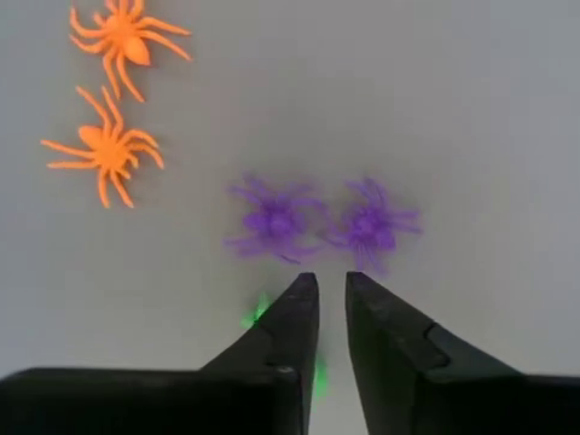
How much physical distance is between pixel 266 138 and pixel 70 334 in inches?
3.78

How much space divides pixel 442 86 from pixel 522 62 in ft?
0.082

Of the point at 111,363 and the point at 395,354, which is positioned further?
the point at 111,363

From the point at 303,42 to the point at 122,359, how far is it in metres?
0.121

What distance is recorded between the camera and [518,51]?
0.119 meters

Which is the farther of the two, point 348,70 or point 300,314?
point 348,70

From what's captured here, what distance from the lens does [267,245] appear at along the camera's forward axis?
12.9 centimetres

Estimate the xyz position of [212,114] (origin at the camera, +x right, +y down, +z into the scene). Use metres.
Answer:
(-0.024, -0.032, 0.120)

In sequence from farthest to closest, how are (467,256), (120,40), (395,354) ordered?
(467,256) > (120,40) > (395,354)

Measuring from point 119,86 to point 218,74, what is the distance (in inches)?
1.17

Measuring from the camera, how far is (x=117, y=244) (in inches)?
5.02

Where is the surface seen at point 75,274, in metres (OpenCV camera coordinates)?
(-0.072, 0.019, 0.129)

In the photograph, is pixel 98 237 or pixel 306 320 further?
pixel 98 237

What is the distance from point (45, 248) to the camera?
127 millimetres

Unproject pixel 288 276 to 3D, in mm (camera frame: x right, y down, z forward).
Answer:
(-1, 20, 131)

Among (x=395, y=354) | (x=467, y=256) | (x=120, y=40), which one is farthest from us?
(x=467, y=256)

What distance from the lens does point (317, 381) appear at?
0.141 metres

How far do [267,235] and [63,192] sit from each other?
67 millimetres

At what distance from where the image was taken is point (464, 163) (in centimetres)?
12.6

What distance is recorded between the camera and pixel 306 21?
0.377 ft

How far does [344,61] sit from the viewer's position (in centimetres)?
11.8

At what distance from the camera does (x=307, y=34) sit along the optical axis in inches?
4.56
